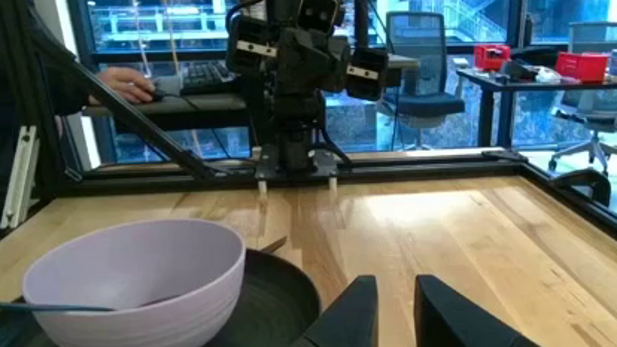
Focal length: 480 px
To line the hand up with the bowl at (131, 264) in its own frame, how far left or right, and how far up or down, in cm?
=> Left by 19.7cm, down by 12.6cm
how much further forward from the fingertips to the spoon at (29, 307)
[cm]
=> Roughly 14.8cm
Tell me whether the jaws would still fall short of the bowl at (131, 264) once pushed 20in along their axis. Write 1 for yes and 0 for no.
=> 0
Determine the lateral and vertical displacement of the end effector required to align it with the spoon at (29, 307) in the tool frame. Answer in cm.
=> Left by 20.3cm, down by 9.6cm
